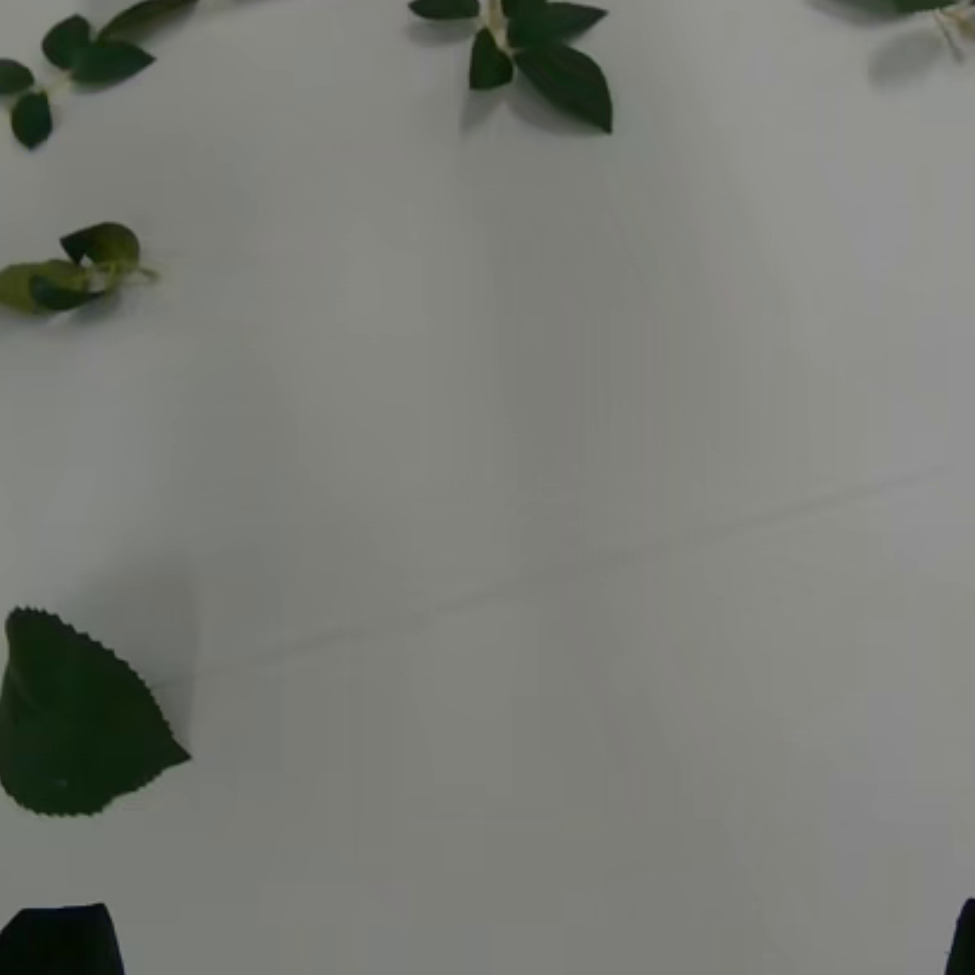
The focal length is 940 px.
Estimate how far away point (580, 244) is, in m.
0.476
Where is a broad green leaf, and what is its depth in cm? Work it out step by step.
Location: (65, 723)
Edges: (7, 624), (113, 800)
Apparent span = √((113 - 7)² + (800 - 624)²) = 205 px
True span ≈ 8.7 cm
Depth = focal length · true span / apparent span = 940 · 8.7 / 205 = 39.9 cm
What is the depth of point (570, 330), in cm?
45.3
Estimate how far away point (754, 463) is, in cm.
40.3
